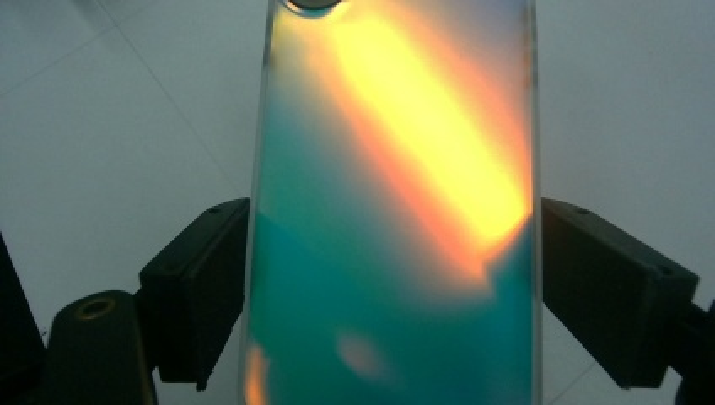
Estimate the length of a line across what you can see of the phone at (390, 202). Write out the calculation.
Physical size ≈ 6.5 cm
Edges: (253, 202), (537, 202)
Apparent size = 537 - 253 = 284 px
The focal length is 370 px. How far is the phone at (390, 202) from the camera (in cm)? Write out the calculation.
Depth = focal length · physical size / apparent size = 370 · 6.5 / 284 = 8.5 cm
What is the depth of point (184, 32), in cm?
22.0
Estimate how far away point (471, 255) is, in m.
0.082
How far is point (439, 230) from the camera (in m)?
0.083
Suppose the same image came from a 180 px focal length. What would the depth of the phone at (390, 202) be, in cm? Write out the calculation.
Depth = focal length · physical size / apparent size = 180 · 6.5 / 284 = 4.1 cm
